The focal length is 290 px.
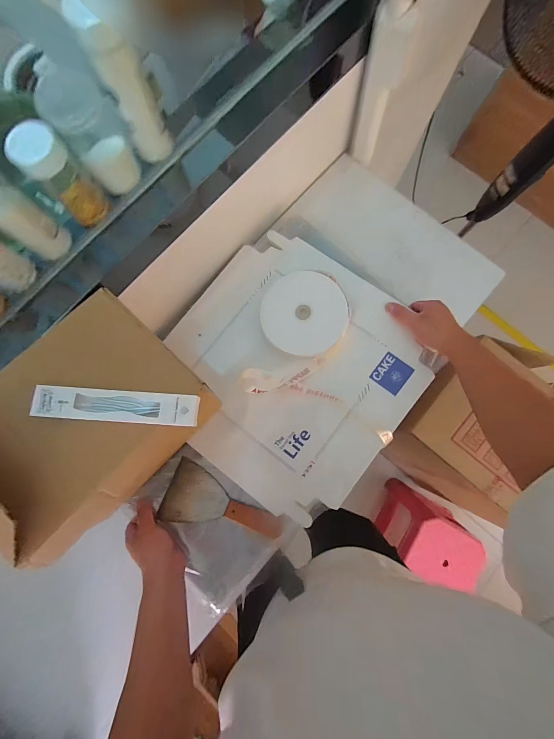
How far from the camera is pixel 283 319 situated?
1.603ft

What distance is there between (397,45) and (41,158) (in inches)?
18.55

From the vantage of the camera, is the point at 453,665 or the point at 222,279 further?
the point at 222,279

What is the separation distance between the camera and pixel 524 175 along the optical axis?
0.625 metres

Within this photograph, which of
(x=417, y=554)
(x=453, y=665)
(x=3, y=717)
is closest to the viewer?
(x=453, y=665)

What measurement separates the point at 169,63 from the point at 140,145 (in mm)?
280

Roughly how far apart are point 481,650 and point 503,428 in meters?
0.226

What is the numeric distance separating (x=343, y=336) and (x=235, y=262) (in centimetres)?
23.6

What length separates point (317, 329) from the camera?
1.588ft

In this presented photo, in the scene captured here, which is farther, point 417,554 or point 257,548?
point 417,554

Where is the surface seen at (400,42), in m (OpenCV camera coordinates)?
(0.167, -0.441, 0.396)

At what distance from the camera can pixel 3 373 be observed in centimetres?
32.6

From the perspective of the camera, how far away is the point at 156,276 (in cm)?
44.1

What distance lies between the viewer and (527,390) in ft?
1.112

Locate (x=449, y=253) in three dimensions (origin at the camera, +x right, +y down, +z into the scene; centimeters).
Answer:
(31.3, -21.0, 53.3)

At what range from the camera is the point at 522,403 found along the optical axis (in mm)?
342

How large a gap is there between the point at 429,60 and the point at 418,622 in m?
1.009

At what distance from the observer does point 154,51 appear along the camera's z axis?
45.5 cm

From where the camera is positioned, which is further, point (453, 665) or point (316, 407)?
point (316, 407)

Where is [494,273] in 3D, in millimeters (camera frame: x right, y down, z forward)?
(389, -172, 524)

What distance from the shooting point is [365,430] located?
47.3cm

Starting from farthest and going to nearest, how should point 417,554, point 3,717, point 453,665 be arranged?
point 417,554 → point 3,717 → point 453,665

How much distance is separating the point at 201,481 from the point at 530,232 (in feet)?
6.539
